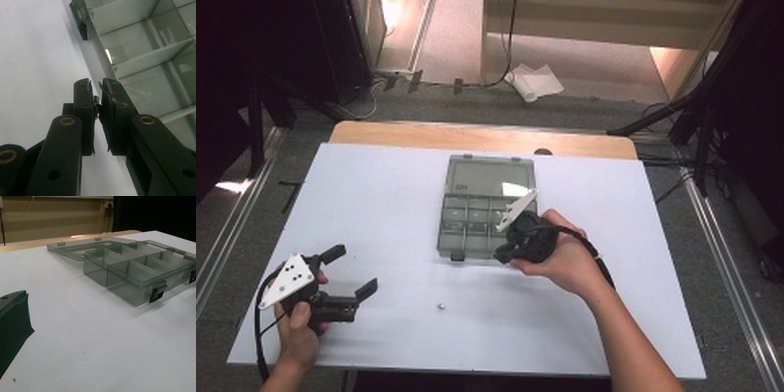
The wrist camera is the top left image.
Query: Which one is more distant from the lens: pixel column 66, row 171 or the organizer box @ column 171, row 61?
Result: organizer box @ column 171, row 61
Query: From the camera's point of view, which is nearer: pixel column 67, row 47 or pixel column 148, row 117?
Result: pixel column 148, row 117
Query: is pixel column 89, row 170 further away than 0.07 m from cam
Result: yep
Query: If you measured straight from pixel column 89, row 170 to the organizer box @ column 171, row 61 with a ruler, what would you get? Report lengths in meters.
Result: 0.126
